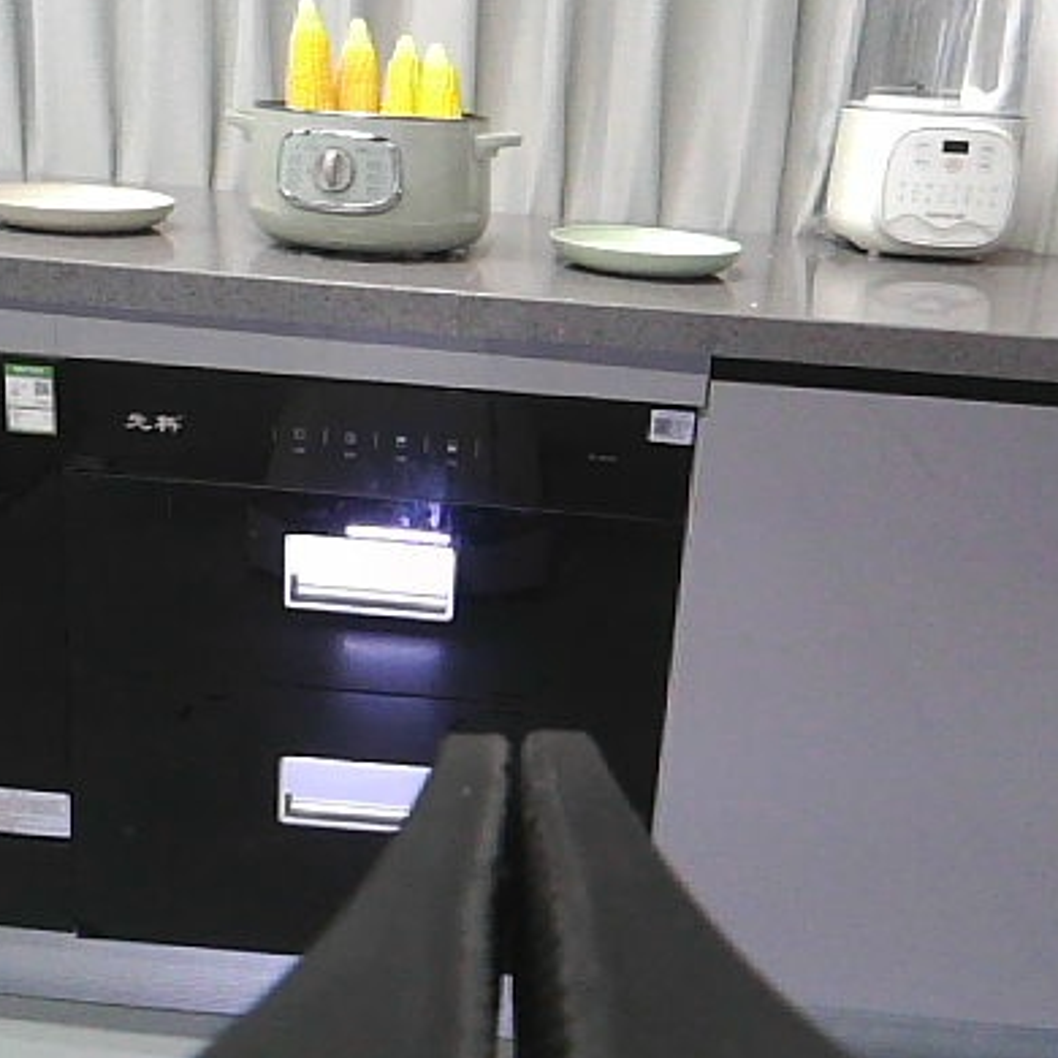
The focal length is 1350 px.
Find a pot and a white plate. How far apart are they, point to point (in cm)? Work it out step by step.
Pot: pixel (378, 185), depth ~ 127.5 cm
White plate: pixel (712, 256), depth ~ 132.2 cm
Offset in the image plane ~ 32.7 cm
Depth offset = 132.2 - 127.5 = 4.7 cm
Straight-line distance = sqrt(offset in the image plane**2 + depth offset**2) = sqrt(32.7**2 + 4.7**2) = 33.0 cm
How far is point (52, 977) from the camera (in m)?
1.481
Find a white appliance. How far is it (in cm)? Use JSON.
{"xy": [929, 139], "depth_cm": 153.9}
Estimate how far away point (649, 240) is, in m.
1.469
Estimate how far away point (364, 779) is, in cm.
137.3
